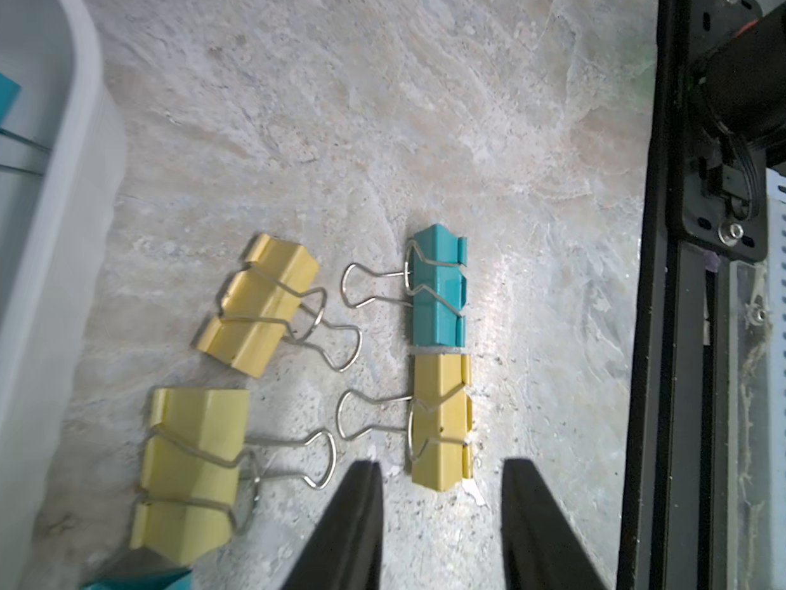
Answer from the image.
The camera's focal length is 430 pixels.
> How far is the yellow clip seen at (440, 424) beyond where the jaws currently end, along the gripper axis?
Estimated 6.3 cm.
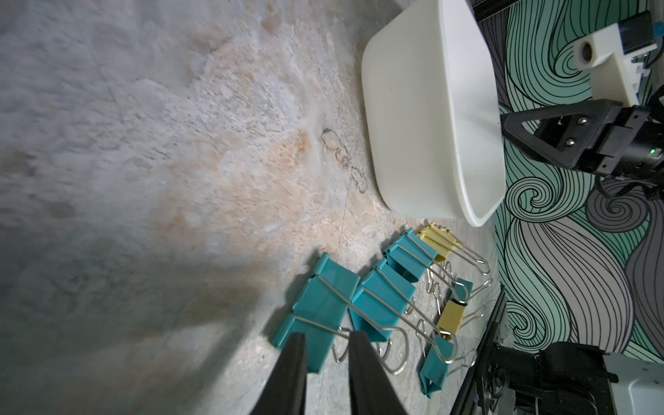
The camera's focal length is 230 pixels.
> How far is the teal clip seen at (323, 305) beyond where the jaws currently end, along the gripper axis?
Estimated 2.4 cm.
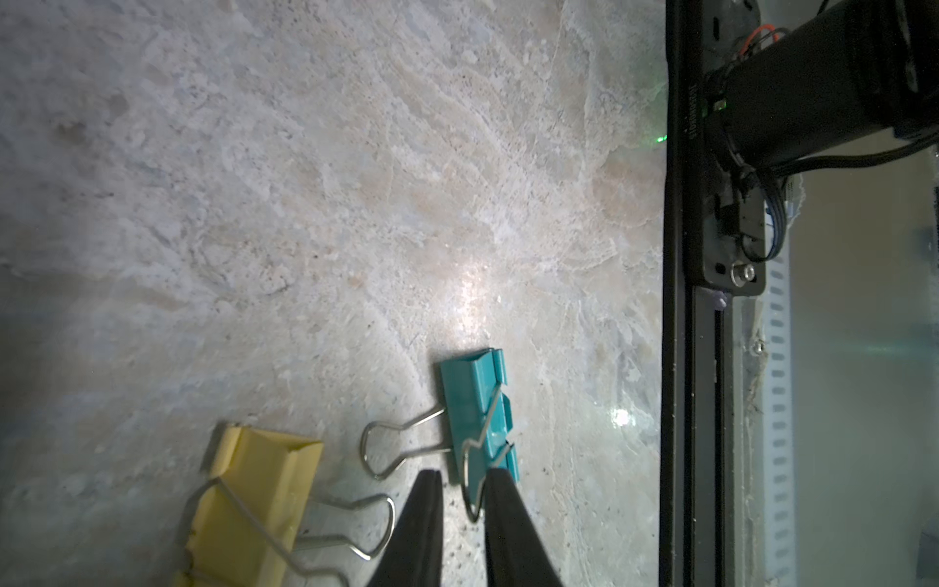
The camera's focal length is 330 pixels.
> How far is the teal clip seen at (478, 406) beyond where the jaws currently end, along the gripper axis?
Estimated 2.7 cm.
